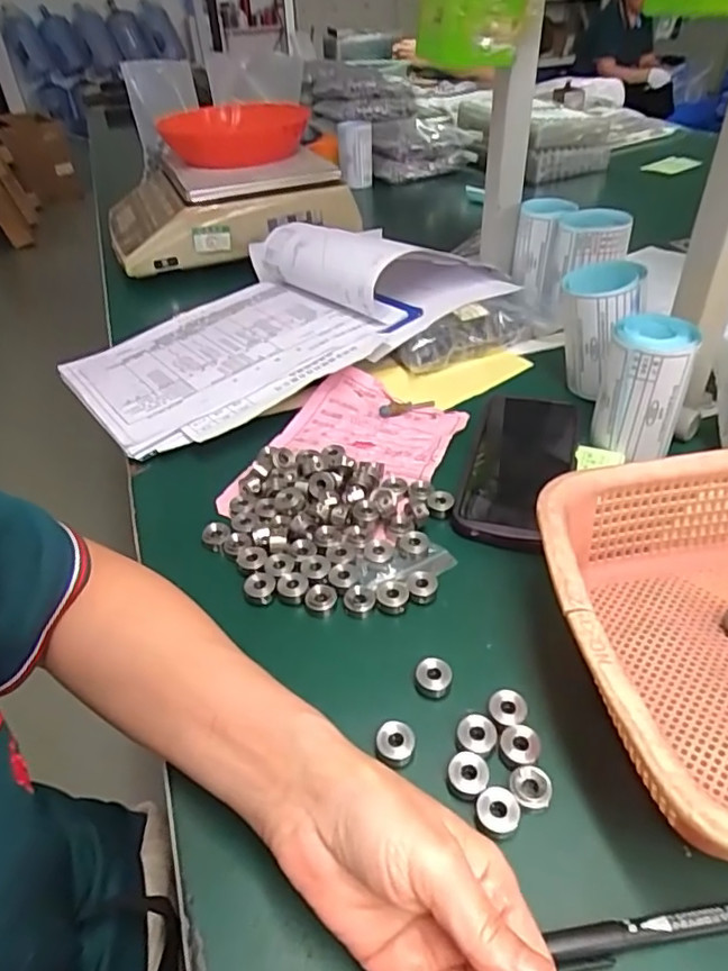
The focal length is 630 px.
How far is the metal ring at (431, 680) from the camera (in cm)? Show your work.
Edge pixels: (433, 657), (433, 699)
True size ≈ 2.3 cm
Apparent size = 699 − 657 = 42 px
Distance from the camera = focal length × true size / apparent size = 630 × 2.3 / 42 = 34.5 cm
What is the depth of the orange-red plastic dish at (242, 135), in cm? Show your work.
Edge pixels: (158, 133), (309, 117)
True size ≈ 22.5 cm
Apparent size = √((309 − 158)² + (133 − 117)²) = 152 px
Distance from the camera = focal length × true size / apparent size = 630 × 22.5 / 152 = 93.3 cm
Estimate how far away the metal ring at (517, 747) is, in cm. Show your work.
Edge pixels: (519, 724), (519, 766)
True size ≈ 2.1 cm
Apparent size = 766 − 724 = 42 px
Distance from the camera = focal length × true size / apparent size = 630 × 2.1 / 42 = 31.5 cm
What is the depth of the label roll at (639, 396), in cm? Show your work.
Edge pixels: (669, 316), (628, 462)
True size ≈ 11.7 cm
Apparent size = √((669 − 628)² + (462 − 316)²) = 152 px
Distance from the camera = focal length × true size / apparent size = 630 × 11.7 / 152 = 48.5 cm
